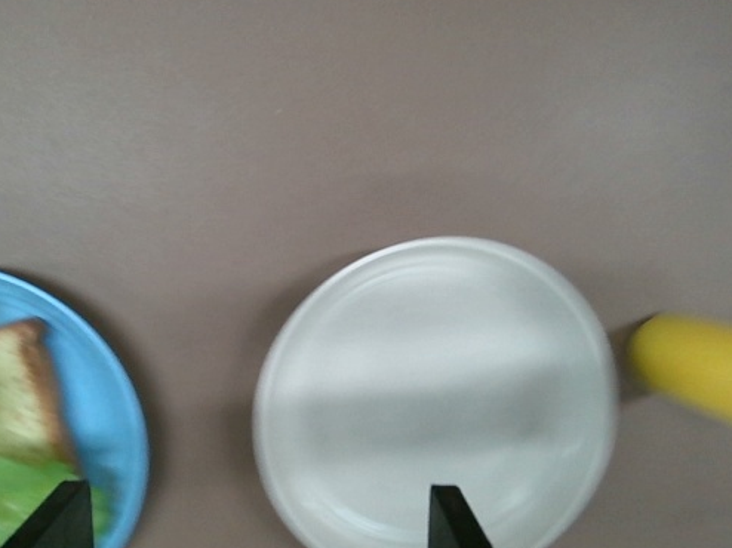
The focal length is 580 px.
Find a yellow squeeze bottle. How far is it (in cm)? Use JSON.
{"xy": [713, 366], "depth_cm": 27.8}
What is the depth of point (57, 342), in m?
0.296
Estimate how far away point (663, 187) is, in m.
0.325
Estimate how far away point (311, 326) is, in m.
0.291
